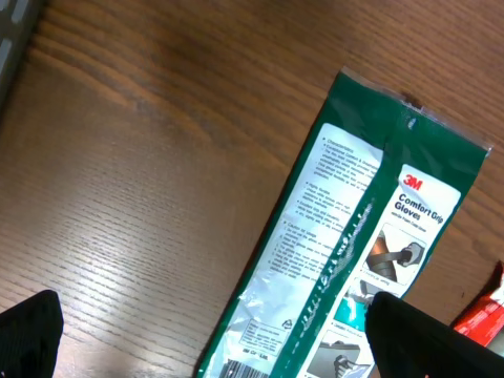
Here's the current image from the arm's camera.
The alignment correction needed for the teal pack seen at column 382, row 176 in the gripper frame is 12.9 cm right and 3.1 cm down.
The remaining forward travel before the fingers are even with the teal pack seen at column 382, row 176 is 16.3 cm.
